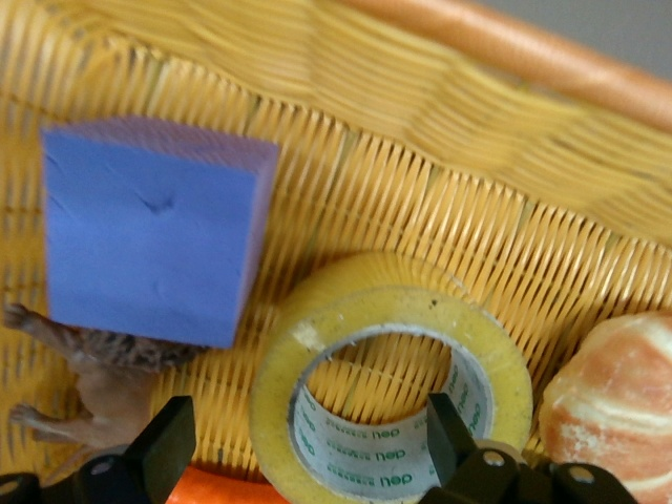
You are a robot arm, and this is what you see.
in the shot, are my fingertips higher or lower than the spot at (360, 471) Higher
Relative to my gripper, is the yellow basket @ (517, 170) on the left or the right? Right
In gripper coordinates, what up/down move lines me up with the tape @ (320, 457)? 3.0 centimetres down
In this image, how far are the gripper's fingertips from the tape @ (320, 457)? 3.2 centimetres
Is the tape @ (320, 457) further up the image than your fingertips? No
